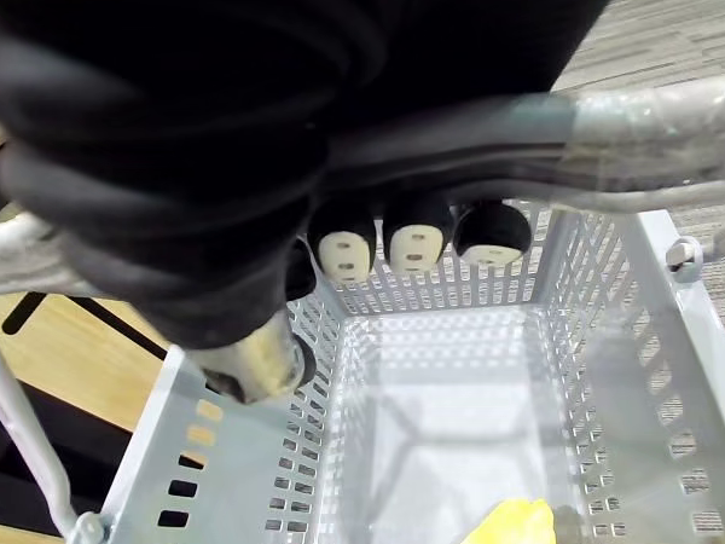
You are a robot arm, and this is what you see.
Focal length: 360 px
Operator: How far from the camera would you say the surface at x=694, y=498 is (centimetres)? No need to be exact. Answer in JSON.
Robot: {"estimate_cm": 13}
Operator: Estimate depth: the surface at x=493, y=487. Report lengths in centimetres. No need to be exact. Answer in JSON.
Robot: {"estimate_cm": 31}
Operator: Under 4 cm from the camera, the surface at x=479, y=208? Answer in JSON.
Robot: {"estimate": false}
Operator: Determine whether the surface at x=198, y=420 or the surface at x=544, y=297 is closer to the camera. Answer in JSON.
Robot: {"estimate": "surface at x=198, y=420"}
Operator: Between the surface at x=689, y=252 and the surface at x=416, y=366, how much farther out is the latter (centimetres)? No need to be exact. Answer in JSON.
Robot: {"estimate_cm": 24}
